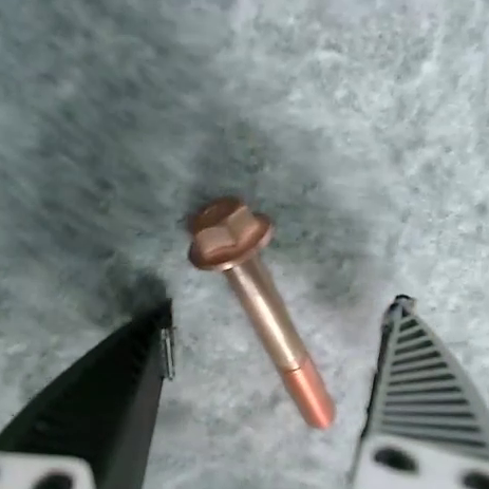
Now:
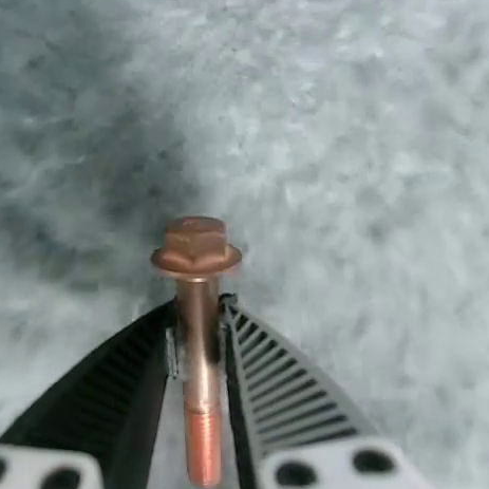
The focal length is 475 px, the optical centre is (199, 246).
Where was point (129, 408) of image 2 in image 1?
on the gripper
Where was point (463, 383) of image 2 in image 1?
hidden
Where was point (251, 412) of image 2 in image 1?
on the gripper
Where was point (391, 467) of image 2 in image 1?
on the gripper
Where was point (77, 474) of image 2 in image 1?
on the gripper
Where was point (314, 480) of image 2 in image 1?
on the gripper
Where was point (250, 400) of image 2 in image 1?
on the gripper
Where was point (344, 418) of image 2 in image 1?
on the gripper
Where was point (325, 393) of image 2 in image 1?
on the gripper
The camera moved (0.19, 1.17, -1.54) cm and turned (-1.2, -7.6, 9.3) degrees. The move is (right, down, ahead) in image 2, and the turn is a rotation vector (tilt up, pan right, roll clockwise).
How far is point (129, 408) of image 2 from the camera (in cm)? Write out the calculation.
In image 1: it moves with the camera, so can't triangulate
Estimated depth ≈ 9.2 cm
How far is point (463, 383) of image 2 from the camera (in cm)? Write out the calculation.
In image 1: hidden, so can't triangulate
Estimated depth ≈ 16.5 cm
